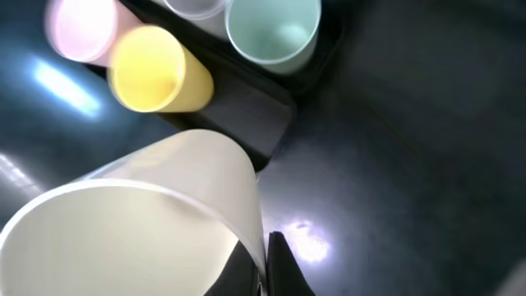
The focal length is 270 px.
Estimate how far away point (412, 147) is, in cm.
25.9
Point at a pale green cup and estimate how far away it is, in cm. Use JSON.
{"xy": [271, 25], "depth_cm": 26.4}
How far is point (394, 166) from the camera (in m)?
0.26
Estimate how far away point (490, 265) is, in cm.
24.6
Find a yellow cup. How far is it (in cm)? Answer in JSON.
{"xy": [161, 82], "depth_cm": 27.1}
